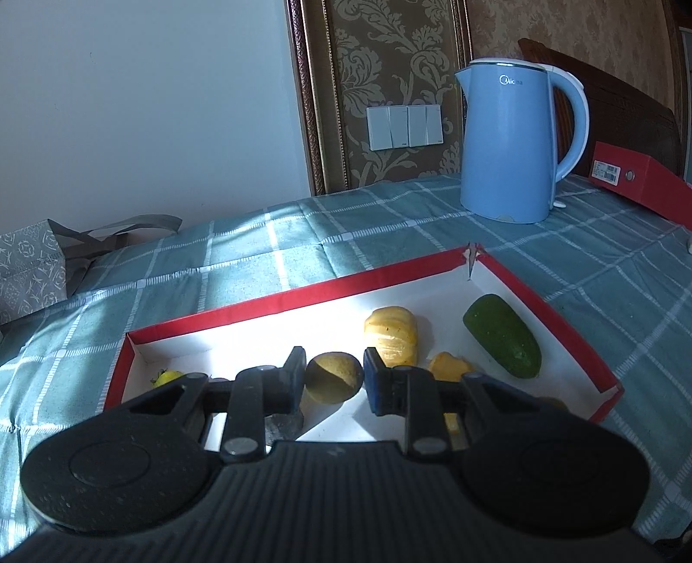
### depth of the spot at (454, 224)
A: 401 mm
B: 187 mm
A

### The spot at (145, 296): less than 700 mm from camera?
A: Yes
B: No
A

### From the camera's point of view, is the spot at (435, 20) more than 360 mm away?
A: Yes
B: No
A

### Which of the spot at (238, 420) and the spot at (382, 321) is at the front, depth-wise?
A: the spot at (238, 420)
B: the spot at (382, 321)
A

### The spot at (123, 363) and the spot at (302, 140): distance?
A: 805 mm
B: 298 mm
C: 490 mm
C

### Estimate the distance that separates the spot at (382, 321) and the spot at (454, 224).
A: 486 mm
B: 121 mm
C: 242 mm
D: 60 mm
C

